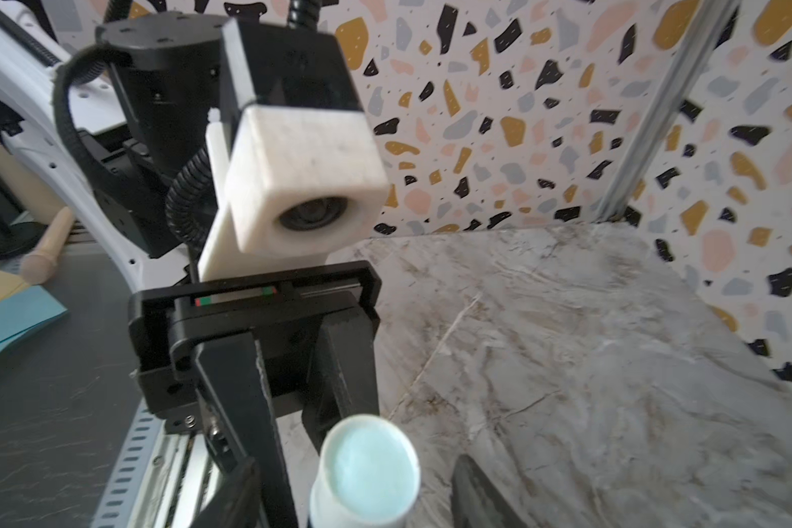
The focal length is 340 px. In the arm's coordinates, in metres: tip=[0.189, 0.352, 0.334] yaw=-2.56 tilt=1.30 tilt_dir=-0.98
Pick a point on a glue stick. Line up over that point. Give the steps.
Glue stick: pixel (369, 475)
Where the gripper would land: (352, 474)
Offset right in the picture ≈ 0.004 m
Offset up in the picture ≈ -0.008 m
Picture right, in the arm's axes = (cos(yaw), sin(yaw)) = (cos(-2.56), sin(-2.56)) = (-0.836, -0.549)
Picture up, in the arm's axes = (-sin(yaw), cos(yaw)) = (0.549, -0.836)
Move = offset right × picture right + offset up × picture up = 0.004 × (-0.836, -0.549) + (-0.008) × (0.549, -0.836) = (-0.008, 0.004) m
Target = tip + move = (0.189, 0.352) + (-0.008, 0.004) = (0.181, 0.356) m
Length of the move = √((-0.008)² + 0.004²) = 0.009 m
Lined up before moving (within 0.02 m)? 0.009 < 0.02, so yes
